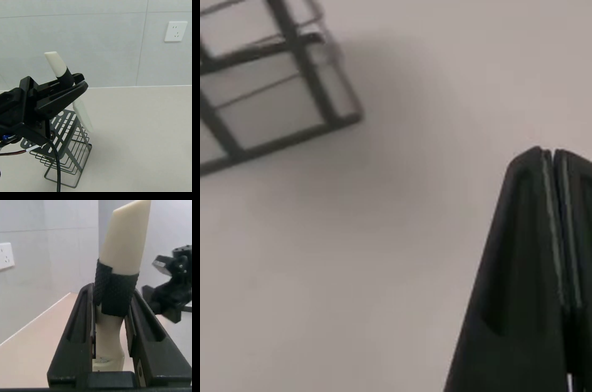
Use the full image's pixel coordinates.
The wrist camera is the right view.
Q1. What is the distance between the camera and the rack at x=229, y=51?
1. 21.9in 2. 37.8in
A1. 1

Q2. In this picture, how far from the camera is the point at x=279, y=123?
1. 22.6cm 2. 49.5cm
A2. 2

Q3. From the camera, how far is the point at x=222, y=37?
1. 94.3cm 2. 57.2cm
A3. 2

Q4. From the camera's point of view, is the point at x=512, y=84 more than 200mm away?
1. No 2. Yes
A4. 2

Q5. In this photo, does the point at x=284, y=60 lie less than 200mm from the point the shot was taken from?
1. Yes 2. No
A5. 2

